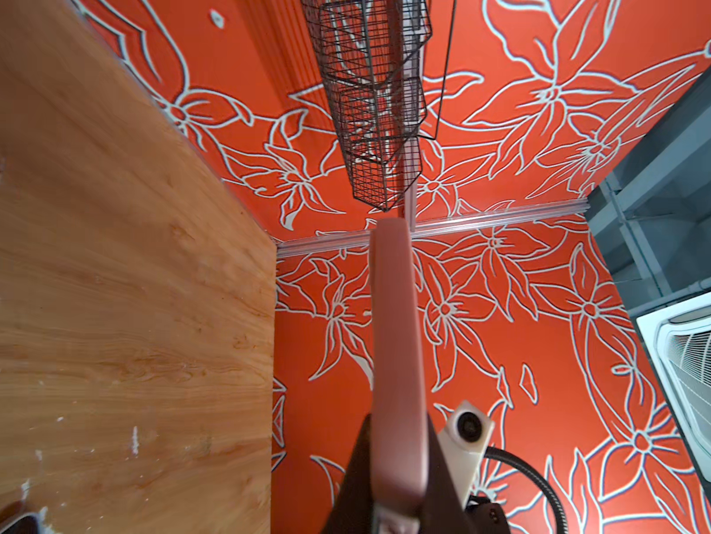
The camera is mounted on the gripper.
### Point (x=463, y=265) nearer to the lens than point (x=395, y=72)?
no

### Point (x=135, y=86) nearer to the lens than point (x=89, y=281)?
no

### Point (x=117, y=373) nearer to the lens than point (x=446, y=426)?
no

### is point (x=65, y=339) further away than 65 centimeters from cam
no

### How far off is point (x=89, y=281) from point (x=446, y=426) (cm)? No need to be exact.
38 centimeters

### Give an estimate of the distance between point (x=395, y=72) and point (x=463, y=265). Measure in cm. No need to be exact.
57 centimeters

